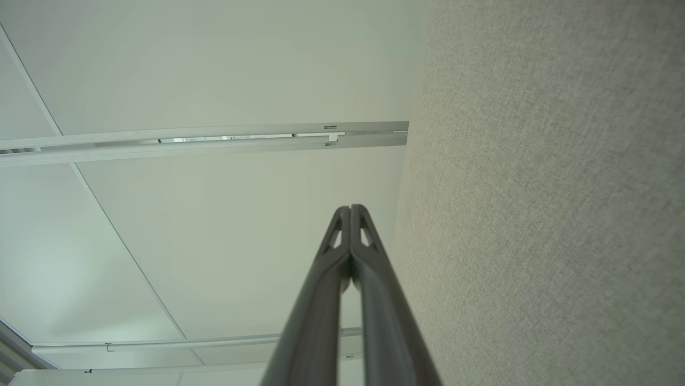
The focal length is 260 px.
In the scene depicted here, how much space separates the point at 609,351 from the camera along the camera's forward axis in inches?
4.92

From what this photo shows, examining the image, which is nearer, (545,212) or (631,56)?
(631,56)

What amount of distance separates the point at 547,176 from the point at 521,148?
2.8 centimetres

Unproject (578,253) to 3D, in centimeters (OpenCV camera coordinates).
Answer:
(12.8, 3.4, 14.0)

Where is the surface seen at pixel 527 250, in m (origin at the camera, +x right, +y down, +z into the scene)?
(0.125, 0.041, 0.177)

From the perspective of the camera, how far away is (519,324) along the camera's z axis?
18.8cm

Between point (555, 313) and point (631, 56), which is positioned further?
point (555, 313)

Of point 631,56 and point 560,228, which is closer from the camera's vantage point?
point 631,56

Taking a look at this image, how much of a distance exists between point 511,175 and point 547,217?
41 millimetres

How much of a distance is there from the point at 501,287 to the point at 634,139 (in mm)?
137

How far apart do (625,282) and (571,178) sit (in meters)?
0.056

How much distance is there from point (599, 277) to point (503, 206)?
3.03 inches

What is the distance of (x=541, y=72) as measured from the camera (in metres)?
0.157

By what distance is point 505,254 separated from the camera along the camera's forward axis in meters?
0.199

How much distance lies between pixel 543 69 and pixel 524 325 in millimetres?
171

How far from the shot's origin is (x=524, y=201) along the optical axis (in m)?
0.178

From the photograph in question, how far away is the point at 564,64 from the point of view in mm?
142

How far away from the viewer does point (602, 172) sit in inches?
4.93

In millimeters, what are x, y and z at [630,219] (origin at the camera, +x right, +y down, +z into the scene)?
(129, 13, 114)

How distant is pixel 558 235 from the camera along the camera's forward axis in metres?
0.152

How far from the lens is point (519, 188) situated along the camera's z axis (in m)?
0.182
